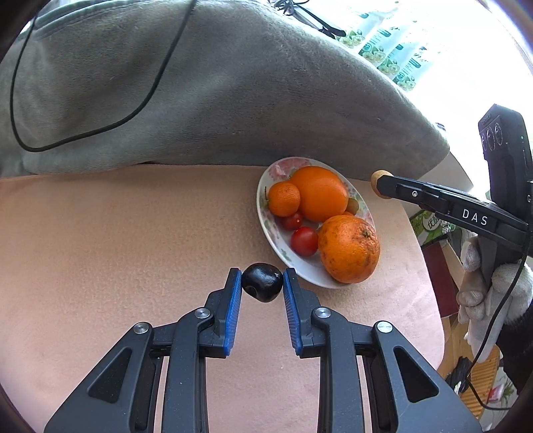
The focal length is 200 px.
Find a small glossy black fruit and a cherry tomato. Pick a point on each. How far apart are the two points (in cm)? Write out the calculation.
Small glossy black fruit: at (262, 280), depth ≈ 11.3 cm
Cherry tomato: at (304, 241), depth ≈ 21.3 cm
Gap in the image plane ≈ 4.6 cm
Depth gap = 21.3 - 11.3 = 10.0 cm
Straight-line distance = √(gap in the image plane² + depth gap²) = √(4.6² + 10.0²) = 11.0 cm
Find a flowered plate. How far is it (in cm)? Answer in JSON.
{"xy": [309, 268], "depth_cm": 20.5}
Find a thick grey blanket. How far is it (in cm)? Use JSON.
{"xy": [254, 88], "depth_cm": 13.9}
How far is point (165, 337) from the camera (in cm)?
6.4
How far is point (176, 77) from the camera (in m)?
0.126
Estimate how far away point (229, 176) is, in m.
0.240
